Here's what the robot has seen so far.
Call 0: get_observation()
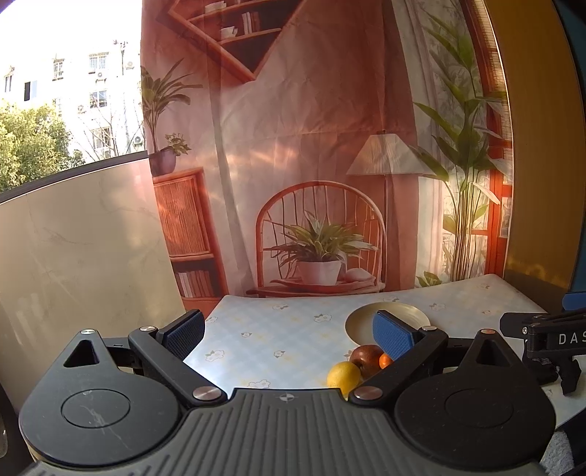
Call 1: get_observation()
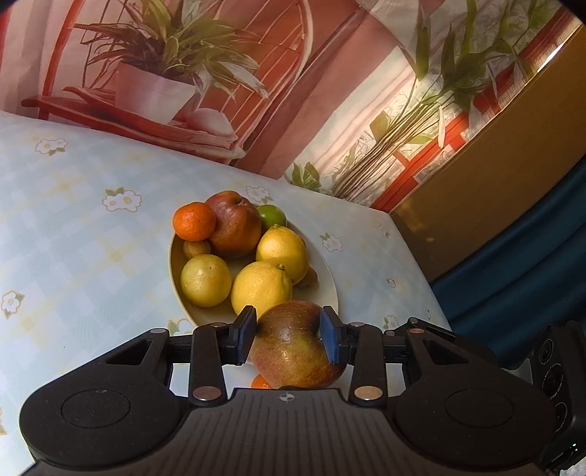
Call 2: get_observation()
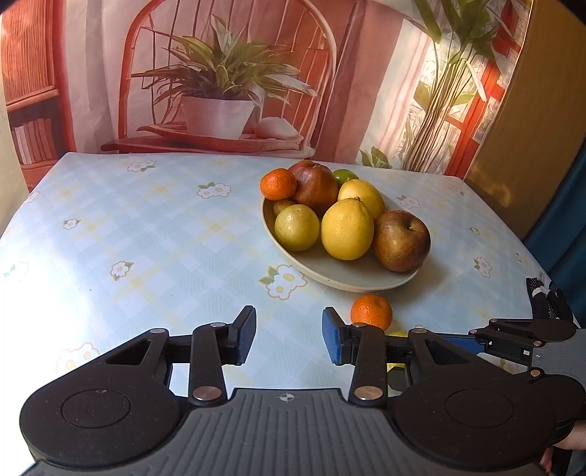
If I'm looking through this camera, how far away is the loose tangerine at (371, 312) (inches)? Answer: about 7.9 inches
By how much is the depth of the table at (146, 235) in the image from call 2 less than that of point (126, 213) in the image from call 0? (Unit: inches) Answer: 24.5 inches
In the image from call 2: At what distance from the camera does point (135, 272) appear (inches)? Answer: about 8.5 inches
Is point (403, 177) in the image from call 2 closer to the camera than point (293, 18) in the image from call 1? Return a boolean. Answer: false
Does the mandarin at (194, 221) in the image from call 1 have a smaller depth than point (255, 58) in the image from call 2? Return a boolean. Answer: true
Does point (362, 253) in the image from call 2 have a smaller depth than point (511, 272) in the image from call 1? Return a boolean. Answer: true
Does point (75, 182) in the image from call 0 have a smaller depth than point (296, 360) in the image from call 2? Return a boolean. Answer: false
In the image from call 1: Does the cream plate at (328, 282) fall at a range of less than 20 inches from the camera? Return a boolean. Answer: true
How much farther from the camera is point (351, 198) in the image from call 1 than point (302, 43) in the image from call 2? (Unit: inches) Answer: 11.5 inches
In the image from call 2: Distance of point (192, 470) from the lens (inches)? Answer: about 1.4 inches
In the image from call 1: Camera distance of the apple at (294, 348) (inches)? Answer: about 4.9 inches
